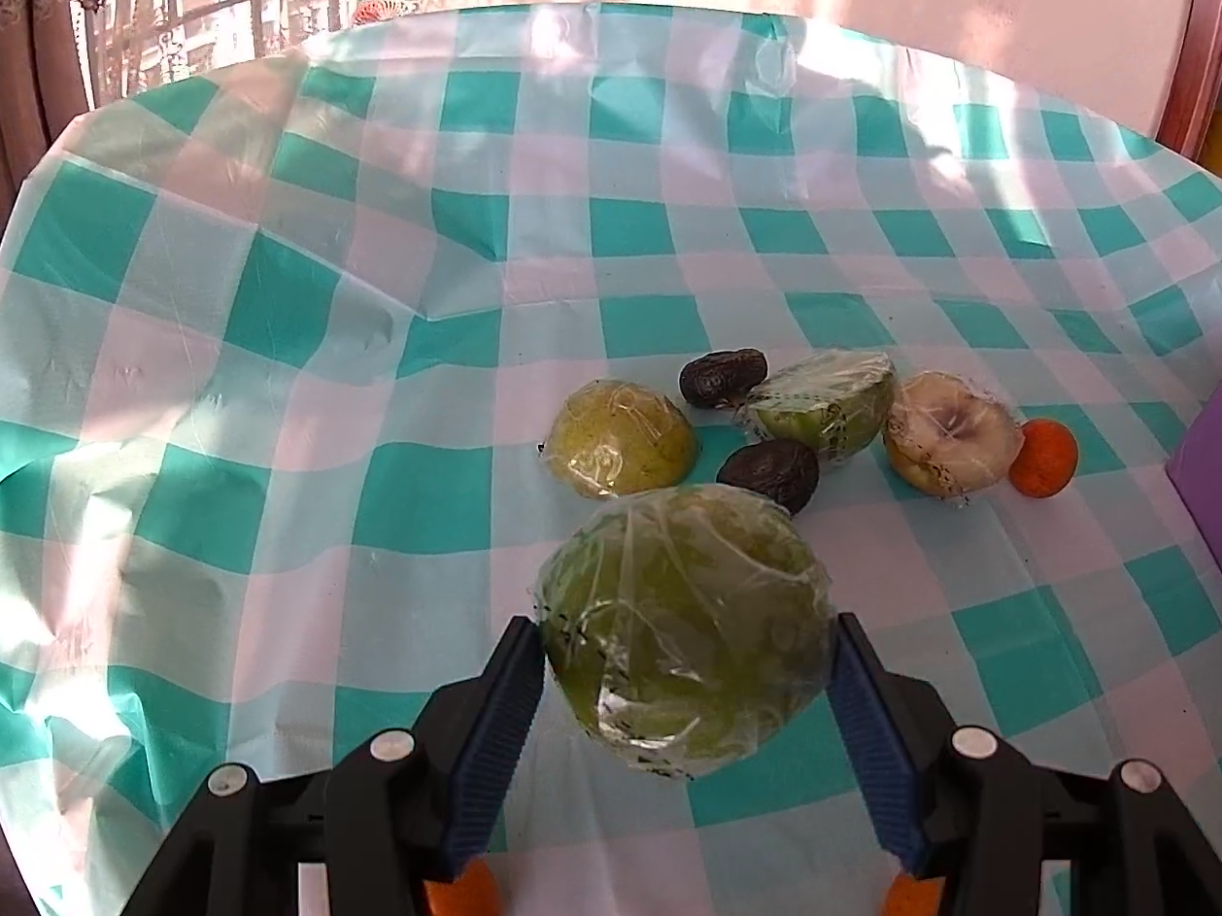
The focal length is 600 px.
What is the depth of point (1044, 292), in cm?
40.6
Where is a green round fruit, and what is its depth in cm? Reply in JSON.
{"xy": [826, 400], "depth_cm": 22.2}
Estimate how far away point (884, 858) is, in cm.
15.1
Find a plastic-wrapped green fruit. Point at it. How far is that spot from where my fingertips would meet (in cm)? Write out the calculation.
Where the fingertips would meet: at (685, 635), depth ≈ 13.1 cm
Plastic-wrapped green fruit: at (686, 620), depth ≈ 9.6 cm
Ahead = object depth - fingertip depth = 9.6 - 13.1 = -3.5 cm
Right of the fingertips ≈ 0.0 cm
Down from the fingertips ≈ -1.2 cm
Distance = √(ahead² + right² + down²) = √((-3.5)² + 0.0² + (-1.2)²) = 3.7 cm
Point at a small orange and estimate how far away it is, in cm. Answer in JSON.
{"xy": [1047, 461], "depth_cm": 23.4}
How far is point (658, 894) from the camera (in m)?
0.142
